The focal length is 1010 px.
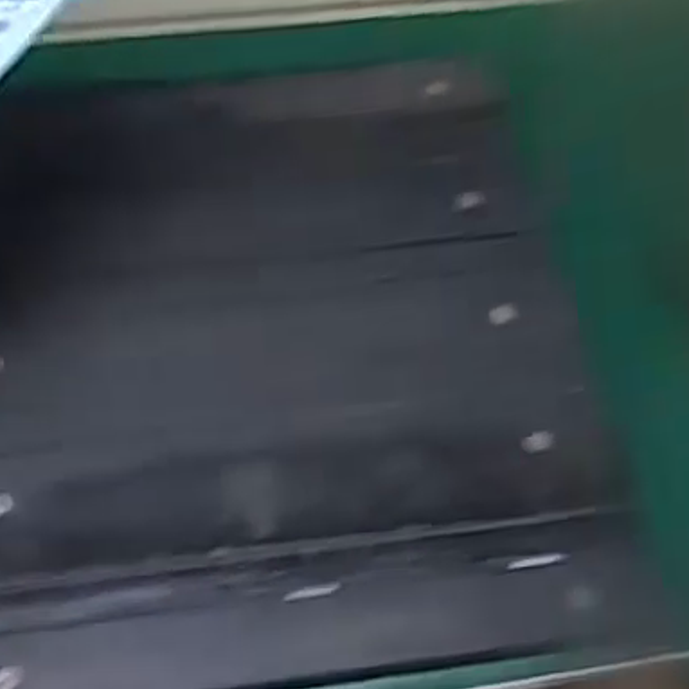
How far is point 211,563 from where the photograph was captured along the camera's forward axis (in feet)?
1.050

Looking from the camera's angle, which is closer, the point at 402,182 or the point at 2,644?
the point at 2,644

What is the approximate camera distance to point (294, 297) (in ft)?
1.278

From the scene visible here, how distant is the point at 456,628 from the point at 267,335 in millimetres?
128

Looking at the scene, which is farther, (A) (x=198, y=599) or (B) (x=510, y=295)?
(B) (x=510, y=295)

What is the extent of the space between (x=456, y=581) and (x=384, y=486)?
4.1 cm

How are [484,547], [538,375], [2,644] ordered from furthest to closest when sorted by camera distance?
[538,375] > [484,547] > [2,644]

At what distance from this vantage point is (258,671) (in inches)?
12.27

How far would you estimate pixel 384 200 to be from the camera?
40.8cm

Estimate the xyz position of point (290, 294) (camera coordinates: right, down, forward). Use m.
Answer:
(-0.021, -0.019, 0.390)

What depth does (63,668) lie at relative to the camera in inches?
11.76

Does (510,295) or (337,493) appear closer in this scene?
(337,493)

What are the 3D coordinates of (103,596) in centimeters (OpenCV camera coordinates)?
(-7.7, 8.1, 31.2)

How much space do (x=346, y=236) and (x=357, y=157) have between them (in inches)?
1.32

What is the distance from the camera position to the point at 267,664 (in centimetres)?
31.3

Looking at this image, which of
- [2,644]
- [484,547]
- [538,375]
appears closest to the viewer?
[2,644]

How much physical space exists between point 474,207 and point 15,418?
0.647ft

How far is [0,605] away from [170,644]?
55mm

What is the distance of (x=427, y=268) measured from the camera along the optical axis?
0.397 m

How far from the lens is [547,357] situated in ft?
1.261

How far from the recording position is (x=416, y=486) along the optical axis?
0.350 meters

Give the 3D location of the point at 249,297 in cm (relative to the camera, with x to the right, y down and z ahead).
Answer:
(-3.6, -1.7, 38.6)

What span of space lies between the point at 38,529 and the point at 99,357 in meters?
0.070
